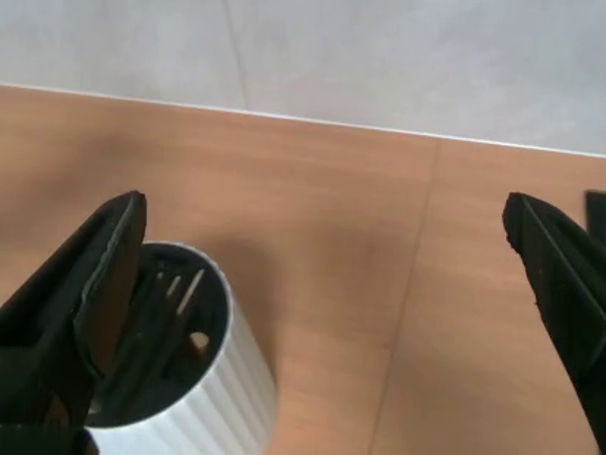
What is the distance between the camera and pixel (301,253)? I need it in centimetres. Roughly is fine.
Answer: 58
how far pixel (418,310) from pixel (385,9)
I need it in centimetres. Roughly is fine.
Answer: 35
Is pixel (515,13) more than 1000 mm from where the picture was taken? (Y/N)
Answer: N.
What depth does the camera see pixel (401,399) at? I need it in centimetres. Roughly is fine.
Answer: 47
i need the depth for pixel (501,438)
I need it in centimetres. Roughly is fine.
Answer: 43
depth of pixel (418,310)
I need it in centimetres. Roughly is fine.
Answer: 52
